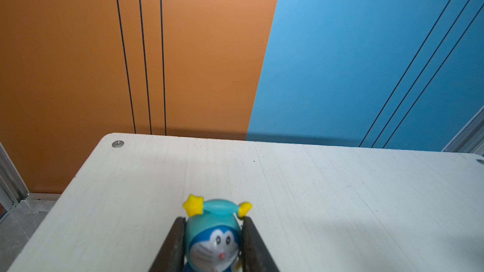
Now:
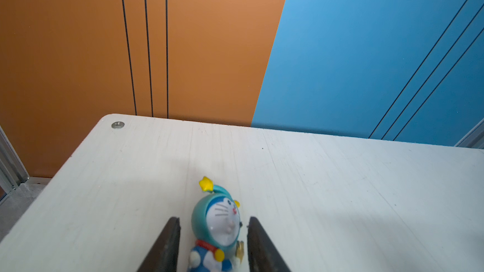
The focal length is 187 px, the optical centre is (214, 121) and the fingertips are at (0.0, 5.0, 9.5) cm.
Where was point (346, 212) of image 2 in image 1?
[331, 220]
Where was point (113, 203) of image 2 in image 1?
[115, 220]
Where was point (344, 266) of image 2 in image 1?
[327, 271]
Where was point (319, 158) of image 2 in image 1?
[307, 168]
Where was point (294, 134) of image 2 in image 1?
[285, 145]
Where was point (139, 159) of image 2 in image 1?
[139, 176]
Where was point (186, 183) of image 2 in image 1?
[182, 197]
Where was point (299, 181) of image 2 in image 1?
[287, 191]
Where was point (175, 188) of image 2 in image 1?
[172, 202]
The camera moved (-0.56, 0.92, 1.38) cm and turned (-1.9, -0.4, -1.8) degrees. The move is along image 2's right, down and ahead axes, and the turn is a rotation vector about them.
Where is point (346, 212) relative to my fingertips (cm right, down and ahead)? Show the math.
In image 1: (331, 220)
Lens distortion: small
Corrected for the turn = (331, 220) rotated by (1.9, 0.4, 1.8) degrees = (328, 216)
Parallax in x = 328 - 346 = -18 px
Pixels from centre = 328 - 214 = 114 px
Depth = (focal length * move right - pixels from centre * move ahead) / parallax = (187 * (-0.56) - 114 * 1.38) / (-18) = (-104.72 - 157.32) / (-18) = -262.04 / (-18) = 14.6 cm
Right of the camera ≈ 10.4 cm
Down from the camera ≈ 6.7 cm
Offset = (right, down, depth) - fingertips = (10.4, 6.7, 14.6) - (0.0, 5.0, 9.5) = (10.4, 1.7, 5.1) cm
Would closing now pinch that exact spot? no
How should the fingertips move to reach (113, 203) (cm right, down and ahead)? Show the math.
In image 1: (115, 220)
Lens distortion: small
Corrected for the turn = (115, 220) rotated by (1.9, 0.4, 1.8) degrees = (115, 209)
Parallax in y = 209 - 203 = 6 px, too small to triangulate
Estimated depth ≈ 12.5 cm
Right of the camera ≈ -6.7 cm
Down from the camera ≈ 5.2 cm
Offset = (right, down, depth) - fingertips = (-6.7, 5.2, 12.5) - (0.0, 5.0, 9.5) = (-6.7, 0.2, 3.0) cm
Would closing now pinch that exact spot? no
